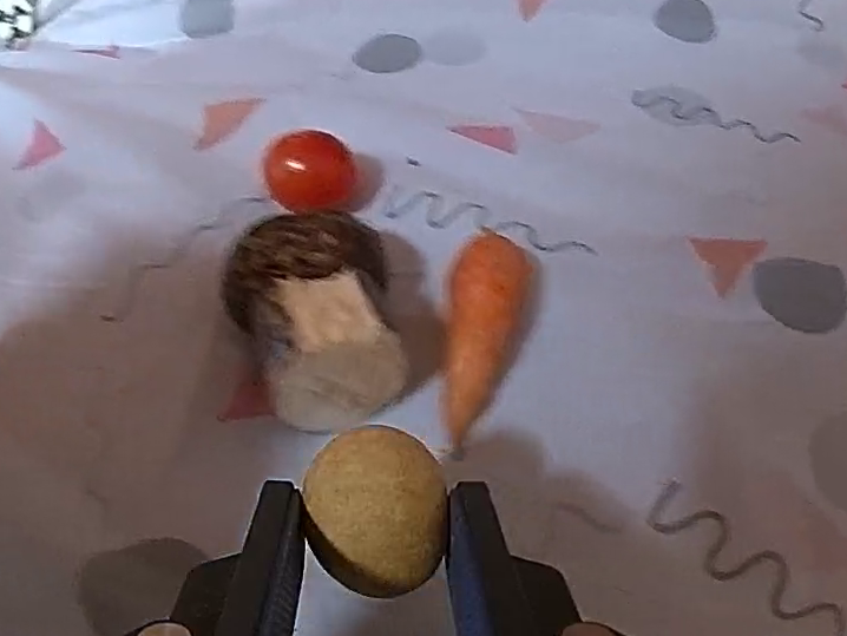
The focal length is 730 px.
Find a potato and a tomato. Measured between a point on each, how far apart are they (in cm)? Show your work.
Potato: pixel (373, 511), depth ≈ 11.1 cm
Tomato: pixel (312, 170), depth ≈ 22.2 cm
Offset in the image plane ≈ 7.7 cm
Depth offset = 22.2 − 11.1 = 11.1 cm
Total distance = √(offset in the image plane² + depth offset²) = √(7.7² + 11.1²) = 13.5 cm
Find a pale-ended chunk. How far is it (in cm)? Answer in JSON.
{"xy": [336, 359], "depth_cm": 15.5}
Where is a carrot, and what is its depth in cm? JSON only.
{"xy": [484, 328], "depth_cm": 17.4}
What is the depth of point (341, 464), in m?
0.116
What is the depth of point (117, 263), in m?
0.222
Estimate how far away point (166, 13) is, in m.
0.347
